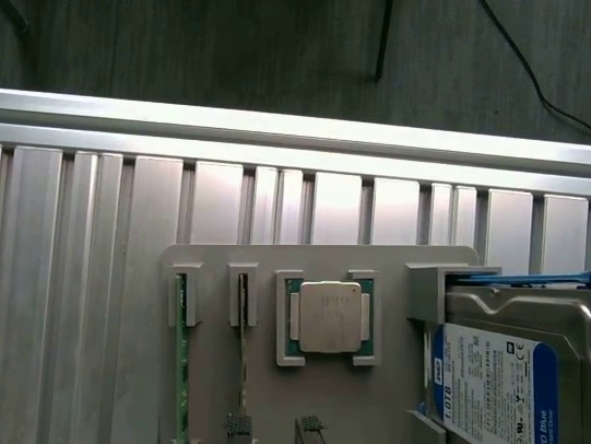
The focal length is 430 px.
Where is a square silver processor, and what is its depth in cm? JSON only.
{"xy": [330, 305], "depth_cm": 26.3}
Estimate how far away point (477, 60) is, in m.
1.19
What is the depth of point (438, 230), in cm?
29.0
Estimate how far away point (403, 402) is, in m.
0.28
